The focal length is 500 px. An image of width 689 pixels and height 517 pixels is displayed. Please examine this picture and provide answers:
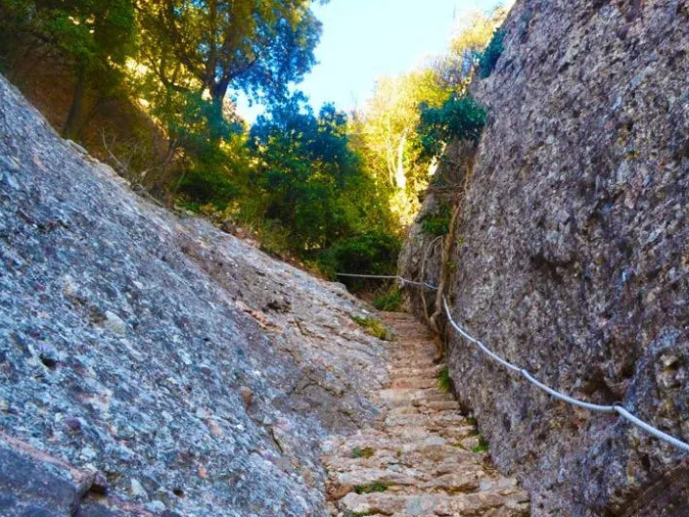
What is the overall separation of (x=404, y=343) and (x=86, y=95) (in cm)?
953

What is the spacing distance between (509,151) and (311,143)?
830cm

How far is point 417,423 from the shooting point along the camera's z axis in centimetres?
524

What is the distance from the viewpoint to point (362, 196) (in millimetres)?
15425

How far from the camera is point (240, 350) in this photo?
16.0 ft

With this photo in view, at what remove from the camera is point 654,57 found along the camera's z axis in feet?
11.7

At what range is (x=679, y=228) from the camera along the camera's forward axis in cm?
275

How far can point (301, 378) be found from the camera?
529cm

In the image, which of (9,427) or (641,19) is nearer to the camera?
(9,427)

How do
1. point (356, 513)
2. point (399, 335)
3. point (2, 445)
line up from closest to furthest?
point (2, 445) < point (356, 513) < point (399, 335)

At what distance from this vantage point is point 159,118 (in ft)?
37.7

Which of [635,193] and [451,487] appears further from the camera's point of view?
[451,487]

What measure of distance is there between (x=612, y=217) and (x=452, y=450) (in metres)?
2.52

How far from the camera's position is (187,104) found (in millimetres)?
11233

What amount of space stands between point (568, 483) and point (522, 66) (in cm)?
580

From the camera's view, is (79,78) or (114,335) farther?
(79,78)

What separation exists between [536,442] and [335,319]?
4653 millimetres

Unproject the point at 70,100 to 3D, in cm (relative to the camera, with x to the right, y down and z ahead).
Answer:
(-660, -381, 1184)

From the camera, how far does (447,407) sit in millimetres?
5636

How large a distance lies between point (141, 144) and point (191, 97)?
5.93 ft

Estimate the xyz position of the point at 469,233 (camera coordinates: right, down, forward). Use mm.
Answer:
(1764, -352, 7055)

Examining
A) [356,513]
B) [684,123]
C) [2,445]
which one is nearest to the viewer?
[2,445]

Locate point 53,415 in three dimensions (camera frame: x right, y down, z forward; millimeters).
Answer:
(-1293, 698, 2169)
